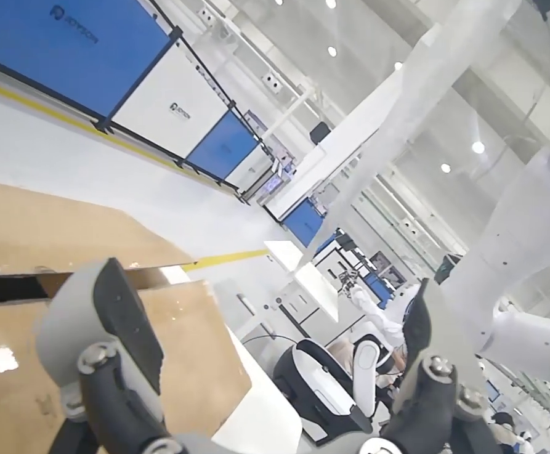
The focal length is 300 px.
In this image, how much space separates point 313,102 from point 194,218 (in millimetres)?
4166

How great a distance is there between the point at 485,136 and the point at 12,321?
6.544 m

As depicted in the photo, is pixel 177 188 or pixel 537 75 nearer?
pixel 177 188

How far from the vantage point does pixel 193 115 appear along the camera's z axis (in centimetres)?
340.3

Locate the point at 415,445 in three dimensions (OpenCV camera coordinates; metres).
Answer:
(0.032, 0.049, 0.059)

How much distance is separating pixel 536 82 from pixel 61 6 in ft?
19.013

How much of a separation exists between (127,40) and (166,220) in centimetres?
140.6

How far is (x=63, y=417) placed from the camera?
118mm

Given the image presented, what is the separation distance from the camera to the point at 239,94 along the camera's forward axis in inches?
233.82

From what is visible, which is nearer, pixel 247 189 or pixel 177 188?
pixel 177 188

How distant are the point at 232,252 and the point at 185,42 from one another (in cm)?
195.5

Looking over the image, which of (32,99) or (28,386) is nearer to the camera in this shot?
(28,386)

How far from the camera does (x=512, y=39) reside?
172.71 inches

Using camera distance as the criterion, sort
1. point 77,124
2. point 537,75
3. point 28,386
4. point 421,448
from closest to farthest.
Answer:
point 421,448, point 28,386, point 77,124, point 537,75

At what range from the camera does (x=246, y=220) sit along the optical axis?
15.119 ft

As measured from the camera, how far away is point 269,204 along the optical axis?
239.69 inches

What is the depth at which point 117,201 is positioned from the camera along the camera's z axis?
2105mm

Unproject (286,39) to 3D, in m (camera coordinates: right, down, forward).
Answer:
(0.206, -3.609, 6.062)

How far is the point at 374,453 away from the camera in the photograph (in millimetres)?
55

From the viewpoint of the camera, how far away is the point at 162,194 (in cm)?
280.5

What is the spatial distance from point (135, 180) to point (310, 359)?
2.050 meters

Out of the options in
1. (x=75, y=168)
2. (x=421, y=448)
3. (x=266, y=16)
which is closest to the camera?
(x=421, y=448)

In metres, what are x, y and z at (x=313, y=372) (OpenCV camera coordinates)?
(0.250, 0.923, 1.772)
